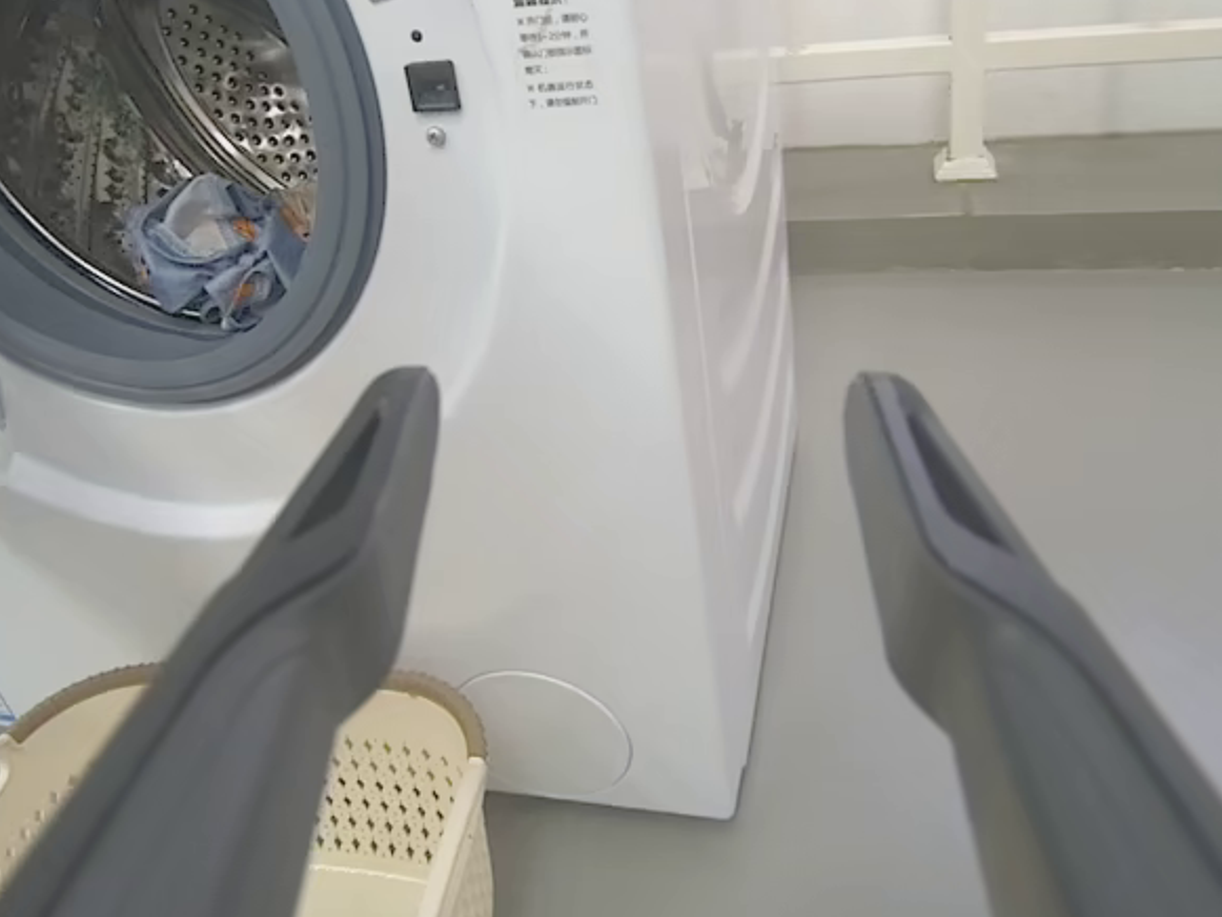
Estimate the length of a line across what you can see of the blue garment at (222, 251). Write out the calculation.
Real size ≈ 8.9 cm
Edge pixels: (151, 290), (284, 219)
Apparent size = √((284 - 151)² + (290 - 219)²) = 151 px
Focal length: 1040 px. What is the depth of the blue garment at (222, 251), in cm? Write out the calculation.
Distance from the camera = focal length × real size / apparent size = 1040 × 8.9 / 151 = 61.3 cm
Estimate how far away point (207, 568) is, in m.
0.614
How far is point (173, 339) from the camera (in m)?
0.622
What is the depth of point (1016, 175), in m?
1.325
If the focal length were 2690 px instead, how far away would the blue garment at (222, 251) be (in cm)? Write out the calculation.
Distance from the camera = focal length × real size / apparent size = 2690 × 8.9 / 151 = 158.5 cm
